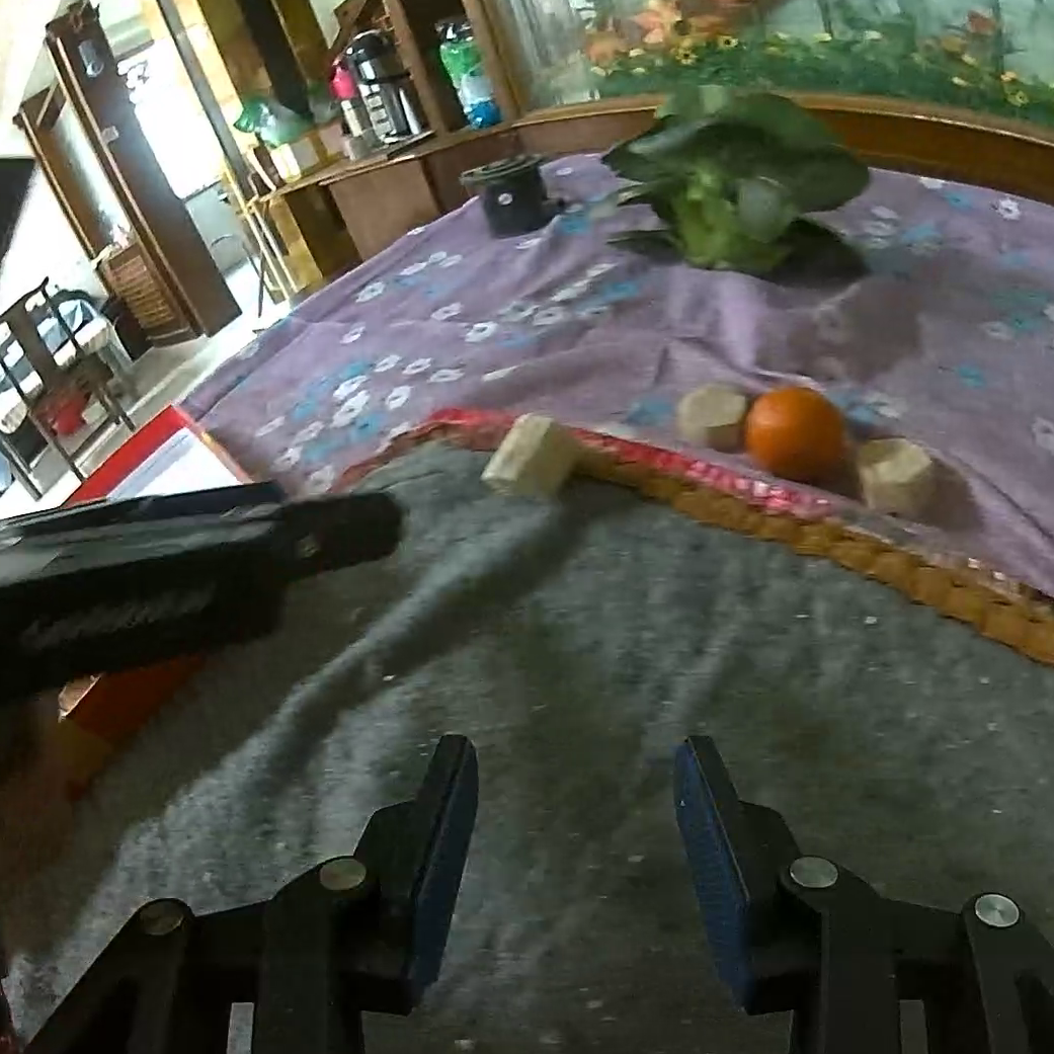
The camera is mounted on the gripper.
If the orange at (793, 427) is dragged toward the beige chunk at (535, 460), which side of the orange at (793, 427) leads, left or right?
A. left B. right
A. left
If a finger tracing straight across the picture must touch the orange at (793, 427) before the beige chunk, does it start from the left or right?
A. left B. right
B. right
